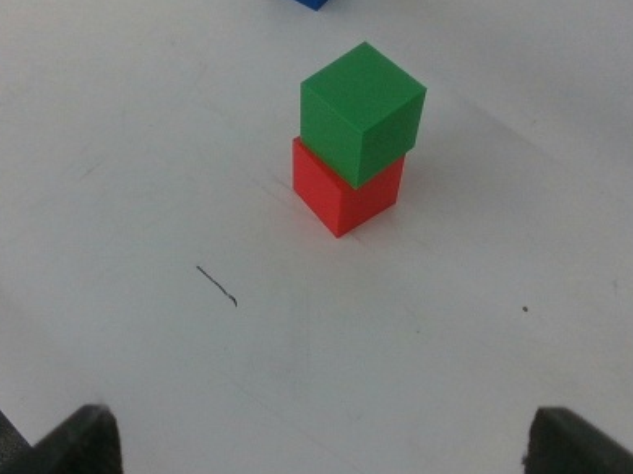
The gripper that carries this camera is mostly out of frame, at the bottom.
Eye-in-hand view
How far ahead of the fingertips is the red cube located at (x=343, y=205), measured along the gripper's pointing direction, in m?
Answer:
roughly 0.331 m
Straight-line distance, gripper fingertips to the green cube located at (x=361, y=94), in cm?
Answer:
roughly 31.1 cm
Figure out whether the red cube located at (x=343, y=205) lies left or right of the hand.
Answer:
right
